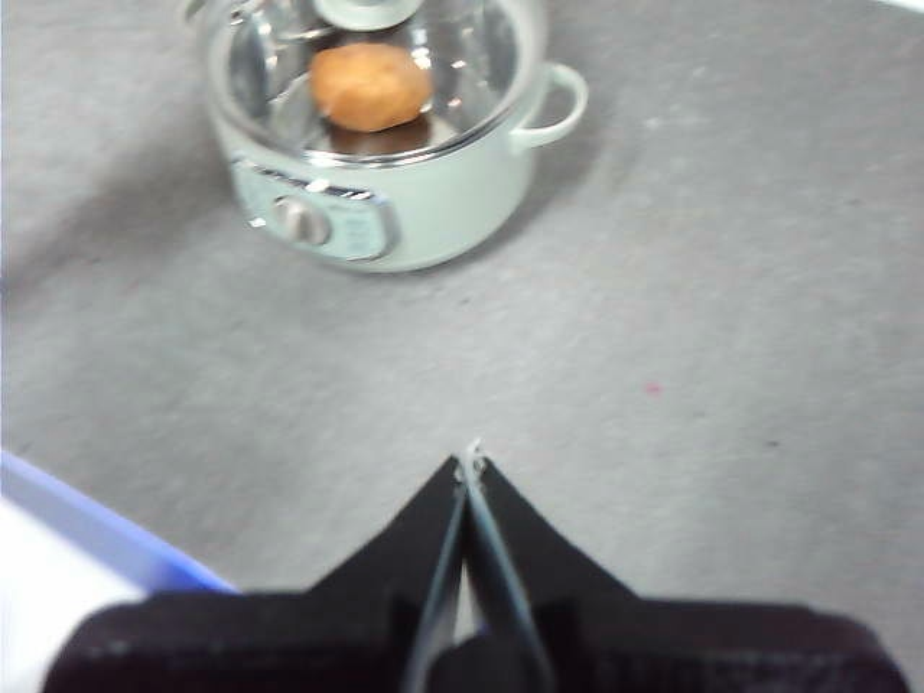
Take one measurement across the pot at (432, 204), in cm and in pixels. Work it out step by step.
True size ≈ 23.6 cm
Edge pixels: (217, 137), (565, 137)
Size in the image = 565 - 217 = 348 px
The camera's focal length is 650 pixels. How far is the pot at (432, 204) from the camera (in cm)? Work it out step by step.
Depth = focal length * true size / size in the image = 650 * 23.6 / 348 = 44.1 cm
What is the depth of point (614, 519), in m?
0.44
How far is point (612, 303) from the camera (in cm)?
51.5
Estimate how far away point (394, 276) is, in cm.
52.5
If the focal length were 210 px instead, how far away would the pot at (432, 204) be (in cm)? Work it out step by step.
Depth = focal length * true size / size in the image = 210 * 23.6 / 348 = 14.2 cm
